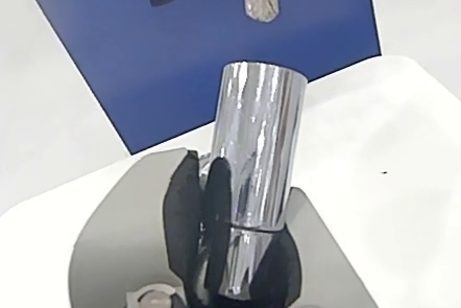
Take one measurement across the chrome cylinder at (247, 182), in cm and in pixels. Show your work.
Actual size: about 5.1 cm
Edges: (229, 297), (266, 64)
Apparent size = sqrt((266 - 229)^2 + (297 - 64)^2) = 236 px
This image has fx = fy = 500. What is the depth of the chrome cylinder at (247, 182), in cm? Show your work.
Depth = focal length * actual size / apparent size = 500 * 5.1 / 236 = 10.8 cm
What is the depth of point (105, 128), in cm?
201.8
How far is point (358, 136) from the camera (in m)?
0.551
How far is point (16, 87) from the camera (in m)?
2.684
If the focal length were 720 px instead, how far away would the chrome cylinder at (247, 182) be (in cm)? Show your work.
Depth = focal length * actual size / apparent size = 720 * 5.1 / 236 = 15.6 cm
